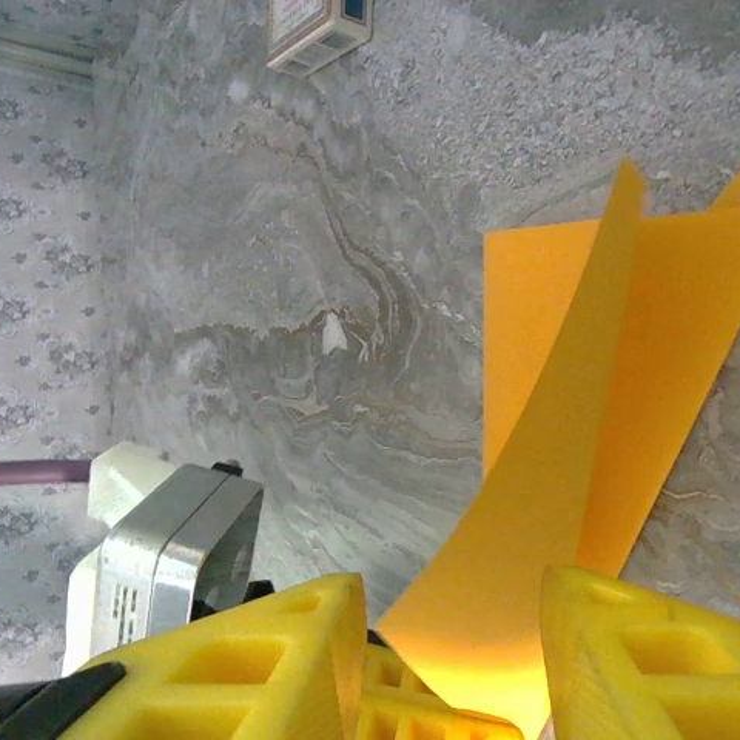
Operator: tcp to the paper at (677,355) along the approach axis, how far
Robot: 5 cm
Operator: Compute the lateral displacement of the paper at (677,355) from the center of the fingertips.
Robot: right: 5 cm
